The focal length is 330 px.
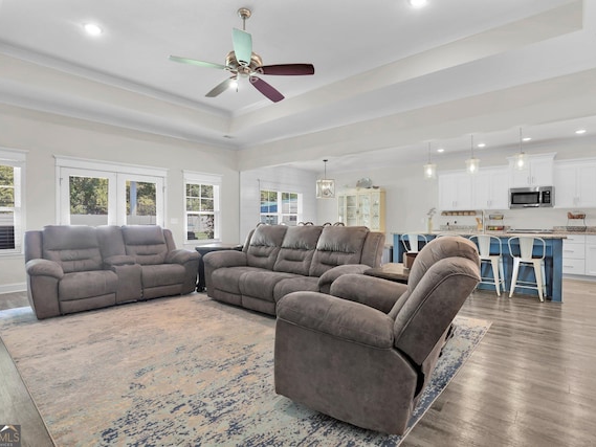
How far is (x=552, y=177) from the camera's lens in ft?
22.2

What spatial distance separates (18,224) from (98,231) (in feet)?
4.61

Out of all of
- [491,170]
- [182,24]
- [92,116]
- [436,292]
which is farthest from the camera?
[491,170]

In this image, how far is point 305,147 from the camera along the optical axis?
6.58 meters

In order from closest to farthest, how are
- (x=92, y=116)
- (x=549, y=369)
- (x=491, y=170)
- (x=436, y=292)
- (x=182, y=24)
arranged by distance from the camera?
(x=436, y=292)
(x=549, y=369)
(x=182, y=24)
(x=92, y=116)
(x=491, y=170)

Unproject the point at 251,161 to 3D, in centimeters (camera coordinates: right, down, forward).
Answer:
(-106, -141, 760)

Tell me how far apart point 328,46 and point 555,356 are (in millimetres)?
3766

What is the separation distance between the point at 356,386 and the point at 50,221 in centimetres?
557

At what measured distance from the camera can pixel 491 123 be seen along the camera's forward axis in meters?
4.50

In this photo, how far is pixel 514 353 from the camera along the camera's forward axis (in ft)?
9.35

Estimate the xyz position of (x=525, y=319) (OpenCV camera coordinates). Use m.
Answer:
(2.55, 1.08, 3.82)

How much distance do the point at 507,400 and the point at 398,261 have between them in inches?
167

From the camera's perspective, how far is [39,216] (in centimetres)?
509

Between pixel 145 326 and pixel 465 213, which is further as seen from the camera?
pixel 465 213

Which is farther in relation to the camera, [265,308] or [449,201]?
[449,201]

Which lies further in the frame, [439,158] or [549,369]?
[439,158]

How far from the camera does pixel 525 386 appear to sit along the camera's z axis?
7.46 feet

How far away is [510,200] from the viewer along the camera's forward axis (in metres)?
7.21

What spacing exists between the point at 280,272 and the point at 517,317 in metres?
2.81

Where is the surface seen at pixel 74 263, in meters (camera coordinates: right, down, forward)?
(-2.93, 0.52, 4.30)

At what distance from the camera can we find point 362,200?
941 cm

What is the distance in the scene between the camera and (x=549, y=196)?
267 inches

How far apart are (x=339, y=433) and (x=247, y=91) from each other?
15.5 ft
